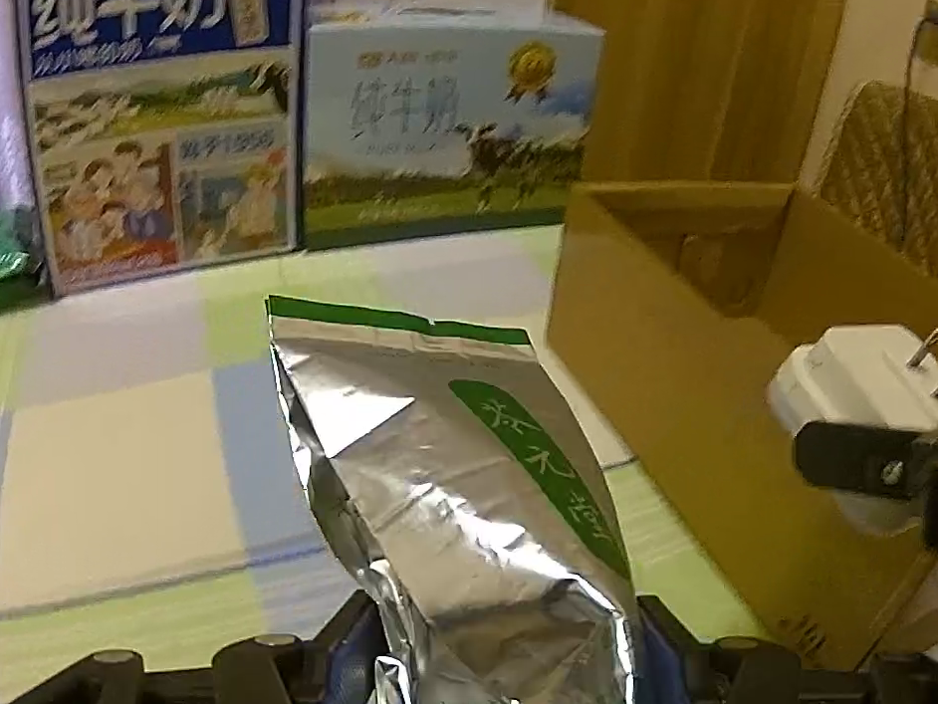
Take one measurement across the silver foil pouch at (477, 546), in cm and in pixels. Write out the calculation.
Physical span ~ 5.3 cm
Opposite edges: (352, 578), (615, 511)
Span in the image = sqrt((615 - 352)**2 + (578 - 511)**2) = 271 px
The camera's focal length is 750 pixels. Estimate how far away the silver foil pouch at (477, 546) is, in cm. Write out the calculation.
Depth = focal length * physical span / span in the image = 750 * 5.3 / 271 = 14.7 cm
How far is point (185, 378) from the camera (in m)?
0.475
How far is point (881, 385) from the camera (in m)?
0.198
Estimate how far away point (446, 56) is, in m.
0.562
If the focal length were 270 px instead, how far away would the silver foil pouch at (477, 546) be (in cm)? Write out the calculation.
Depth = focal length * physical span / span in the image = 270 * 5.3 / 271 = 5.3 cm
